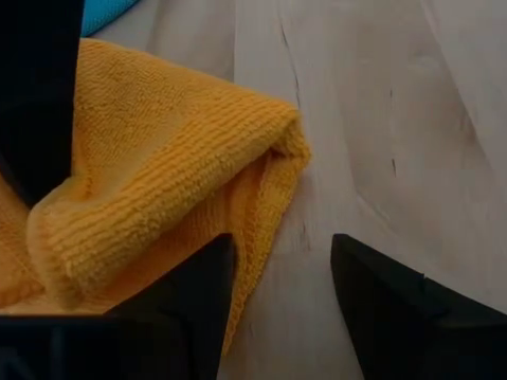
Exercise: find the lateral displacement from the fingertips to the towel at column 189, row 151.
Answer: To be in line with the towel at column 189, row 151, the fingertips should slide 30 millimetres left.
In the image seen by the wrist camera, must the arm shift upward or downward to aim at the towel at column 189, row 151?
Answer: Pointing the TCP at the towel at column 189, row 151 means moving it in the image up.
